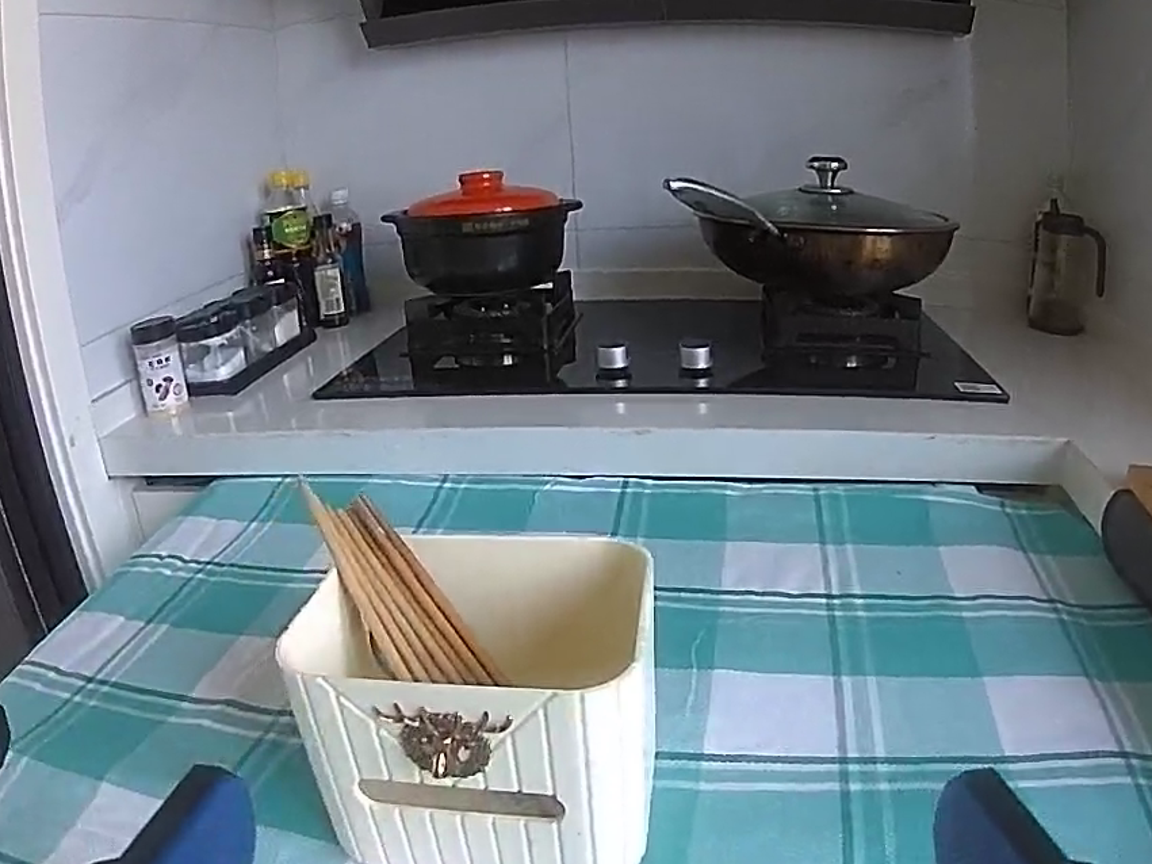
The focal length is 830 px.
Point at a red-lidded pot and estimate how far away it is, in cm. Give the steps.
Location: (474, 239)
Edges: (401, 242), (565, 221)
Apparent size = √((565 - 401)² + (242 - 221)²) = 165 px
Real size ≈ 19.8 cm
Depth = focal length × real size / apparent size = 830 × 19.8 / 165 = 99.6 cm
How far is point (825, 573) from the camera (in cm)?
61.0
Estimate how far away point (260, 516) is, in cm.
74.6
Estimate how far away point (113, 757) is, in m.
0.446
